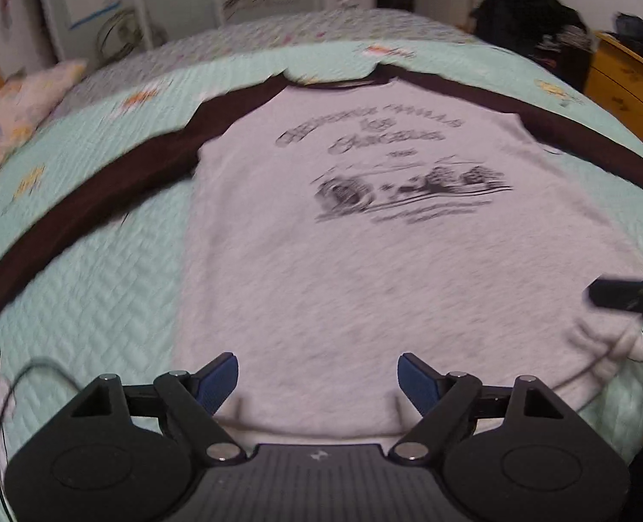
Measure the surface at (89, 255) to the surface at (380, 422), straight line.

30.9 cm

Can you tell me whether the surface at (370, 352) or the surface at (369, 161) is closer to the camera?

the surface at (370, 352)

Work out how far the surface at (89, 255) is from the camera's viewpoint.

26.7 cm

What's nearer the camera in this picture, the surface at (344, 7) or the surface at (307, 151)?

the surface at (307, 151)

